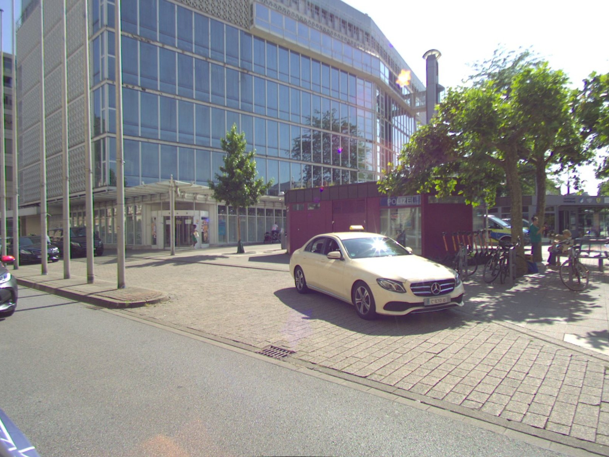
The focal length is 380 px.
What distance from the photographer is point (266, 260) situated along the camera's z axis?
17881 mm

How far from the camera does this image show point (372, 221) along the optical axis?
54.4 ft

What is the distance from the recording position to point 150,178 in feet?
107

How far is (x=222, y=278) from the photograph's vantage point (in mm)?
12289

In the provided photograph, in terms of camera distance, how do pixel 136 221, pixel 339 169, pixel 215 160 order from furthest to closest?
pixel 339 169, pixel 215 160, pixel 136 221

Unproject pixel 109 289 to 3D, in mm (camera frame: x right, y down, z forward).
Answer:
(-5036, 1536, 9727)

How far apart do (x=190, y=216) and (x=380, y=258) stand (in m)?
22.4

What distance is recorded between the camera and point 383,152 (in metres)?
56.2

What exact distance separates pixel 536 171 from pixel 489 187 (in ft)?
6.45

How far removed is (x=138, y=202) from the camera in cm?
2832

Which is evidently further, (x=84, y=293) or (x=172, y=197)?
(x=172, y=197)

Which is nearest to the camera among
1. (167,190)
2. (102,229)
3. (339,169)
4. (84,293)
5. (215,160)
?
(84,293)

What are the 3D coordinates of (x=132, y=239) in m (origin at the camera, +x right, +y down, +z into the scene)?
(-14.06, 0.89, 30.74)

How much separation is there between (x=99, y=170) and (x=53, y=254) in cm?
1253

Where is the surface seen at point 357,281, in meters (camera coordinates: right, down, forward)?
(0.95, 0.92, 6.86)

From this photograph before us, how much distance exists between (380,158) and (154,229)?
36.6m

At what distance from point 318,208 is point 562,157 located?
33.3 ft

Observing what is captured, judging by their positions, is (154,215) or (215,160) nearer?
(154,215)

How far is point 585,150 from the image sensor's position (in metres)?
14.8

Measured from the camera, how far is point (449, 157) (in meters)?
11.8

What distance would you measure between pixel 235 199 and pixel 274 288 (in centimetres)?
1142

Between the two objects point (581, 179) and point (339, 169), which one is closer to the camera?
point (581, 179)

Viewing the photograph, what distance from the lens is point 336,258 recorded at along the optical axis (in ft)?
24.7
